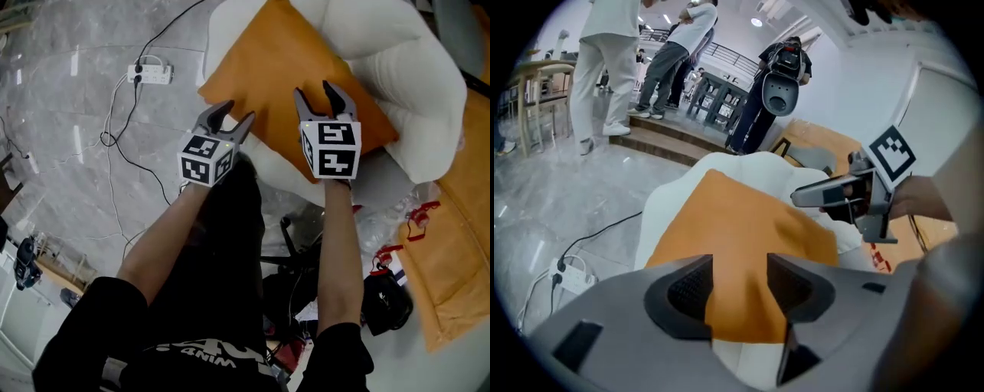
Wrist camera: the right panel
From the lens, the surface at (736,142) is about 134.6 cm away.
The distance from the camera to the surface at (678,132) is 106.8 cm.
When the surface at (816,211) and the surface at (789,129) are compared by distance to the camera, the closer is the surface at (816,211).
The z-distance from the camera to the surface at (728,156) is 43.2 cm.
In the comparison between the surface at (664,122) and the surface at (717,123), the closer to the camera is the surface at (664,122).
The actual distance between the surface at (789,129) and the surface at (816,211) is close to 144.0 cm.
